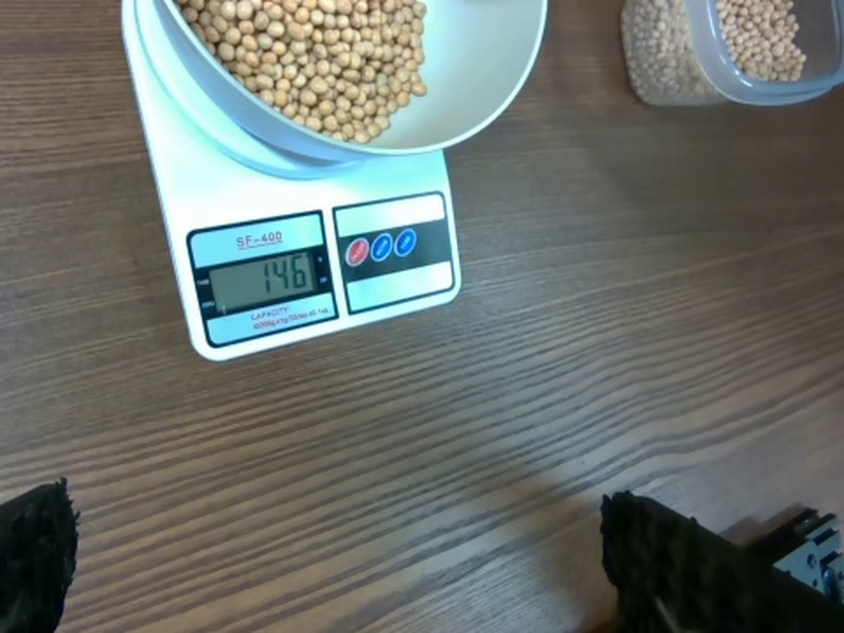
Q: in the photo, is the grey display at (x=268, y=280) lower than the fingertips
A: no
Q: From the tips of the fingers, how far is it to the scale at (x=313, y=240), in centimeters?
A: 20.1
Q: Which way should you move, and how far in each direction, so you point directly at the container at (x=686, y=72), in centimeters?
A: right by 21.2, up by 5.4
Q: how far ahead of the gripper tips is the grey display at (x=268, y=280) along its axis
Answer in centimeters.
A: 18.4
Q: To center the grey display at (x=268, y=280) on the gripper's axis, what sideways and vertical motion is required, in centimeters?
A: left by 4.1, down by 3.3
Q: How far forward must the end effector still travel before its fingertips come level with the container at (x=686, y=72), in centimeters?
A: 32.2
